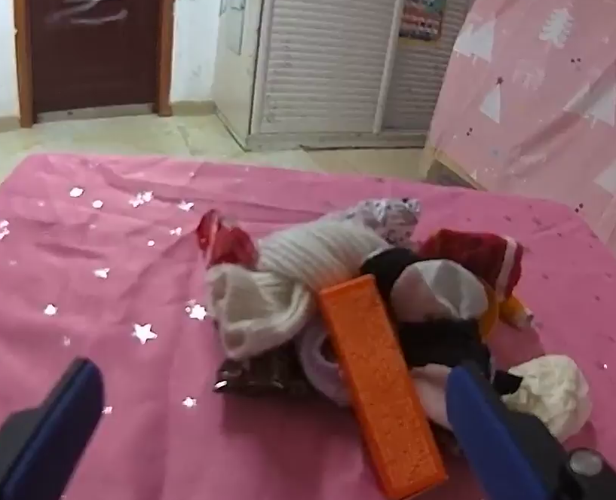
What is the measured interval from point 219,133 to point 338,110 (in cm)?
65.9

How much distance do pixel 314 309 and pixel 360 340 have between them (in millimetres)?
32

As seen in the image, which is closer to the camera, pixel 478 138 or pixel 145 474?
pixel 145 474

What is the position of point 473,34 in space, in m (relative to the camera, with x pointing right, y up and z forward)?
(0.723, 0.917, 1.756)

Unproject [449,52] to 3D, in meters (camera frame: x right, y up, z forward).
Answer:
(0.868, 1.178, 2.529)

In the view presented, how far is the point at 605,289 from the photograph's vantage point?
0.349 m

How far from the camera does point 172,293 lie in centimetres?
26.6

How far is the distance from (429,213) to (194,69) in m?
2.503

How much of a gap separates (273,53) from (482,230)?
6.356ft

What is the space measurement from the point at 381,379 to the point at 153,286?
155 mm

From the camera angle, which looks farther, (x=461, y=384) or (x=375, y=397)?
(x=375, y=397)

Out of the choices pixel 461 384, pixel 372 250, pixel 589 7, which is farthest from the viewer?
pixel 589 7

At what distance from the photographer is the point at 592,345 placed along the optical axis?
0.284m

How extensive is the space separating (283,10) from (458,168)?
1077mm

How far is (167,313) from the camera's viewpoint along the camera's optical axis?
0.826 ft

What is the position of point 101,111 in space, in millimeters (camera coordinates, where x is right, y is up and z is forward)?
(-1202, 815, 2453)

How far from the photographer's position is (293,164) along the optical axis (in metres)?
2.263

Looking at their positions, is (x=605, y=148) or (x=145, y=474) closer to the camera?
(x=145, y=474)

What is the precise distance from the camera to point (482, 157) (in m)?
1.797

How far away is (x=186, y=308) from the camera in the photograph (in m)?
0.258

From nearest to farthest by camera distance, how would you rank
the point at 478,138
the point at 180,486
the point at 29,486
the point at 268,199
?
1. the point at 29,486
2. the point at 180,486
3. the point at 268,199
4. the point at 478,138

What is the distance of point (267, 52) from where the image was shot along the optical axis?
6.752 feet

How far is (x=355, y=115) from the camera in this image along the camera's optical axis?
248.4 centimetres
